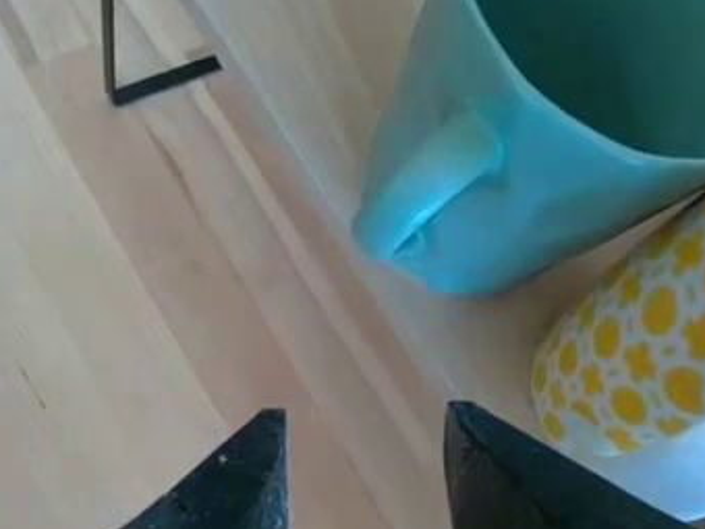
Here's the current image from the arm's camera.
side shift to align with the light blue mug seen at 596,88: 8 centimetres to the right
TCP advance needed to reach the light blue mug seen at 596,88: 12 centimetres
